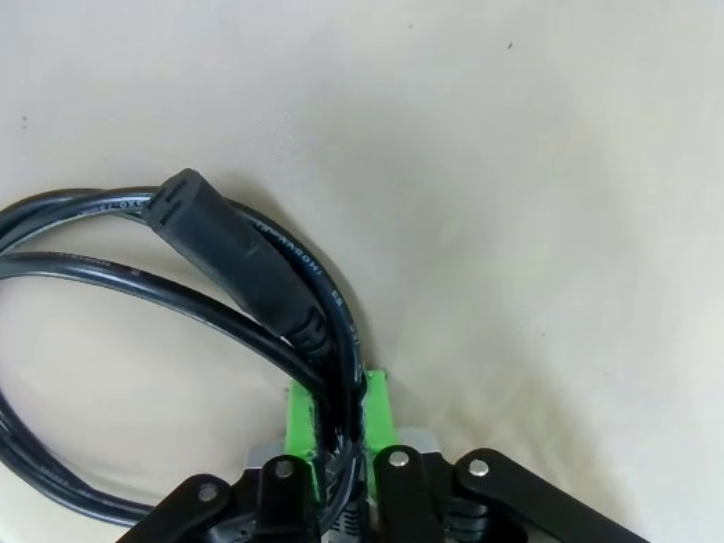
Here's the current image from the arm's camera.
- Next, the distance between point (130, 478) and point (58, 64).
A. 255 millimetres
B. 157 millimetres
- B
- Q: distance between point (326, 341) and point (112, 448)?
A. 107 millimetres
B. 50 millimetres
- A
- Tell me how far it is between point (24, 28) and point (570, 177).
A. 485 millimetres
B. 276 millimetres
C. 849 millimetres
D. 158 millimetres
- D
- From the camera's point of view, is point (112, 448) or point (570, 177) farther away?
A. point (112, 448)
B. point (570, 177)
- A
- Checking: how far is point (326, 341) from my camera right now?
A. 73 millimetres
B. 40 millimetres
C. 134 millimetres
D. 22 millimetres
- C
- How far is point (24, 28) from where the picture was taken?
A. 104 millimetres
B. 398 millimetres
C. 778 millimetres
D. 203 millimetres
- A
- Compute the depth of point (58, 64) in camera coordinates.
A. 110 millimetres
B. 173 millimetres
- A
